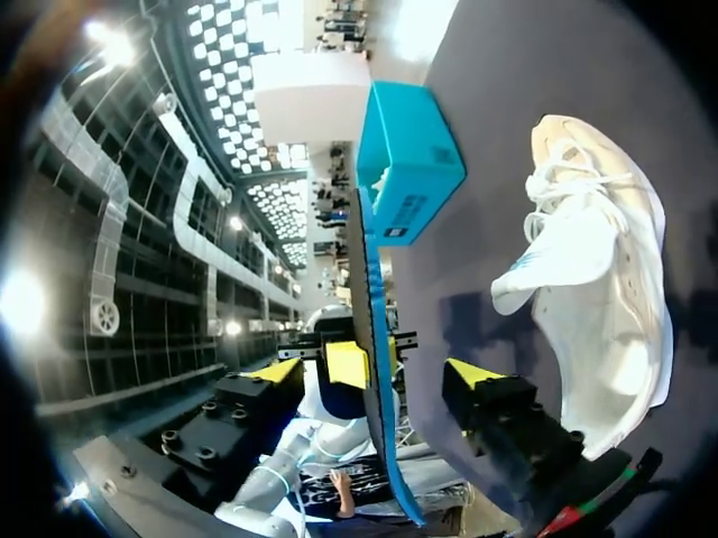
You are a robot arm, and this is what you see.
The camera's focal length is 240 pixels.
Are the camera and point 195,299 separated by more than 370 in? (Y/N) N
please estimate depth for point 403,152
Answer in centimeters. around 35.6 cm
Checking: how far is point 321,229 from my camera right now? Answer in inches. around 301.2 in
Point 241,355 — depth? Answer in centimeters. around 689.8 cm
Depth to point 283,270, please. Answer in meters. around 8.106 m
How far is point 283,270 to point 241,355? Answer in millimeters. around 3439 mm
